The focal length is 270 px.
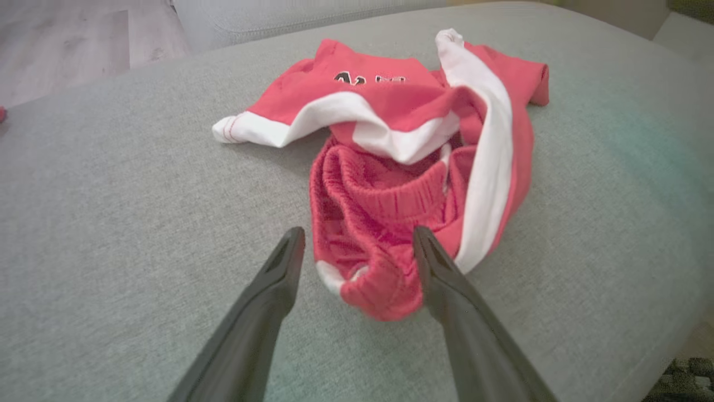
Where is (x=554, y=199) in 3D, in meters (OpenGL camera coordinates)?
(0.131, 0.009, -0.179)

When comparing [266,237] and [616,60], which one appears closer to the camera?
[266,237]

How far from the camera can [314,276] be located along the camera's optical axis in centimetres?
14.0

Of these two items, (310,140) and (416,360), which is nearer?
(416,360)

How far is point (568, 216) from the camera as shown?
0.569ft

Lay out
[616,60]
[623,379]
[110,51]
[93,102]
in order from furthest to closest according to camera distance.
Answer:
[110,51]
[616,60]
[93,102]
[623,379]

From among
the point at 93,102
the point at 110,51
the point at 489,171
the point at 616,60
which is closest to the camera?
the point at 489,171

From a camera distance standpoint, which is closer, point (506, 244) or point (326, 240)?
point (326, 240)

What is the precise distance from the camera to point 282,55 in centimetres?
28.0

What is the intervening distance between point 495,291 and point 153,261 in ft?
0.594

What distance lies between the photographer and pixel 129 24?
1378 mm

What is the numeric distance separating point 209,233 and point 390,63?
0.603 ft

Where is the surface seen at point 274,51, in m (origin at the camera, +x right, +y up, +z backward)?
(-0.089, 0.174, -0.289)

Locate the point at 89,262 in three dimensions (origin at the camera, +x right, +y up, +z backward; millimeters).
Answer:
(-142, -26, -138)

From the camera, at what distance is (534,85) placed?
0.212 metres

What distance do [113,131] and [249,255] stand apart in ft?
0.548

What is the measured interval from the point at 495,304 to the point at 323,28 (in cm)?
36.1

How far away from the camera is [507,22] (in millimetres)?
364

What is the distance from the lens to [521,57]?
0.287 m

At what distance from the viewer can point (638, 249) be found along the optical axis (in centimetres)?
16.8

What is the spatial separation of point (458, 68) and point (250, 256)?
0.163 m

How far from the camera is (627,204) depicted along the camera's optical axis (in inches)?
7.29

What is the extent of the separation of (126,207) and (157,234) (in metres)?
0.032
